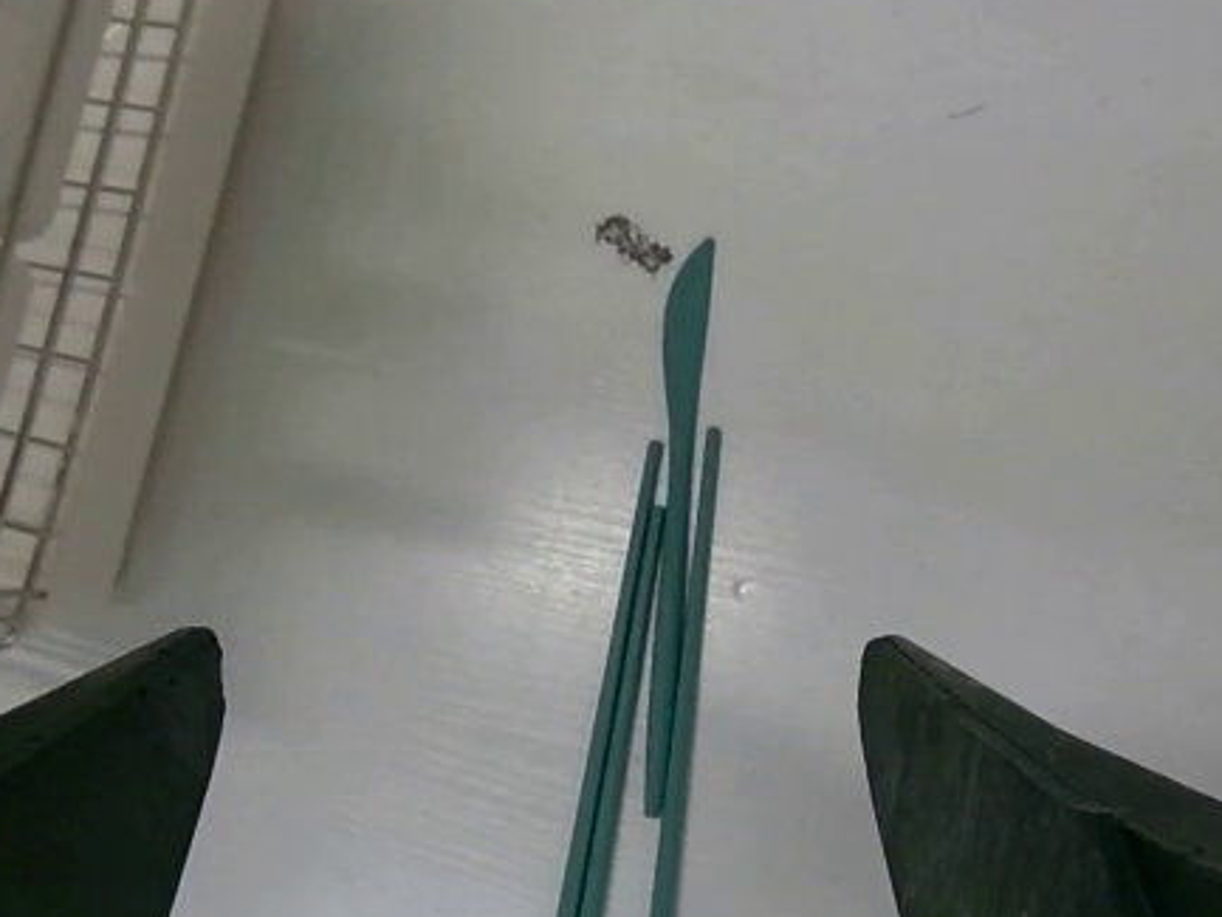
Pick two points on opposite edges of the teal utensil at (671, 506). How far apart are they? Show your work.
Actual size ~ 18.6 cm
Edge pixels: (647, 813), (692, 251)
Apparent size = sqrt((692 - 647)**2 + (813 - 251)**2) = 564 px
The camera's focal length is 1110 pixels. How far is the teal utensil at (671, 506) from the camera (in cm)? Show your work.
Distance = focal length * actual size / apparent size = 1110 * 18.6 / 564 = 36.6 cm
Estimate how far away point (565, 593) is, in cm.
37.2
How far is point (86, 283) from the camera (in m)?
0.372
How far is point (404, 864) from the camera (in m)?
0.376
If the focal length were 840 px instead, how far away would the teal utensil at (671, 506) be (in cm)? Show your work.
Distance = focal length * actual size / apparent size = 840 * 18.6 / 564 = 27.7 cm
